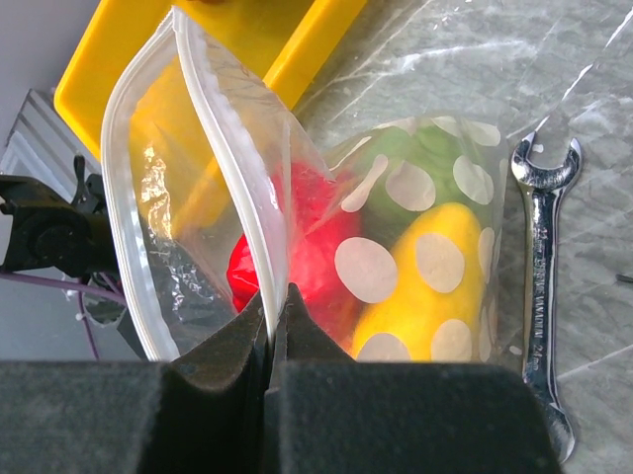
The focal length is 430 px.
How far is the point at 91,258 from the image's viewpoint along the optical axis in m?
0.401

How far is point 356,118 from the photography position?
0.366 metres

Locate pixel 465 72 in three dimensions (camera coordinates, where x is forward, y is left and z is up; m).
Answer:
(0.329, -0.112, 0.125)

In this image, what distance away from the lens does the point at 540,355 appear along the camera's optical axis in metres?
0.295

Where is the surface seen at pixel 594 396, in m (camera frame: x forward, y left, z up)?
(0.284, -0.180, -0.103)

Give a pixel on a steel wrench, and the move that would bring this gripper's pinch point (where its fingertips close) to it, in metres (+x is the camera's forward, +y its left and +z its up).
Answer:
(544,286), offset (0.146, -0.166, -0.016)

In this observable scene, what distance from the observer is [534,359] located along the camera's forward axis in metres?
0.296

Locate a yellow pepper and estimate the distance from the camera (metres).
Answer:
[428, 286], 0.205 metres

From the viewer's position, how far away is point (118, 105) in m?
0.182

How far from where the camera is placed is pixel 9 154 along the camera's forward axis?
1.964ft

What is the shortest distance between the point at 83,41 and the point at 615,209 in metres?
0.503

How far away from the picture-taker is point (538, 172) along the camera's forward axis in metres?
0.299

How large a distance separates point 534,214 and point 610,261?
53 mm

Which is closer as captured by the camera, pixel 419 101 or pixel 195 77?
pixel 195 77

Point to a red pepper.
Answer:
(305, 247)

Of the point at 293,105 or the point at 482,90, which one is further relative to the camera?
the point at 293,105

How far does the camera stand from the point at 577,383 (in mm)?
289

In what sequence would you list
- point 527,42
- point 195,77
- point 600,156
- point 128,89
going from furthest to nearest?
point 527,42
point 600,156
point 128,89
point 195,77

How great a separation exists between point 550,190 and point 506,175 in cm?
2.9

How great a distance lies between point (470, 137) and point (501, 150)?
3.5cm
